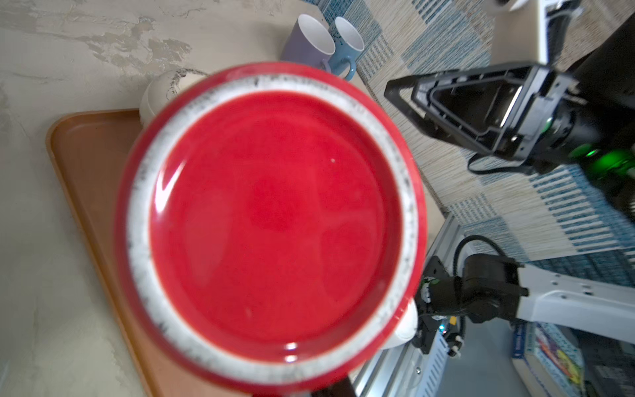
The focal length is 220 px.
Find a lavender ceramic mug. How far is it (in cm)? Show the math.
Pixel: (309, 47)
Edge pixels: (289, 36), (335, 48)
Size in the image = sqrt((335 - 289)^2 + (48 - 36)^2) = 48 px
Physical size ≈ 9.2 cm
Distance from the camera = focal length * physical size / size in the image = 220 * 9.2 / 48 = 42.2 cm
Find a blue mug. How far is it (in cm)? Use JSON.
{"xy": [347, 37], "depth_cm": 45.5}
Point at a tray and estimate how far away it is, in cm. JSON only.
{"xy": [89, 138], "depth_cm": 23.2}
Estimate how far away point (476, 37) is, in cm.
50.3
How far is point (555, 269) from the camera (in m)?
0.543
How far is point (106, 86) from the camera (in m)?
0.263
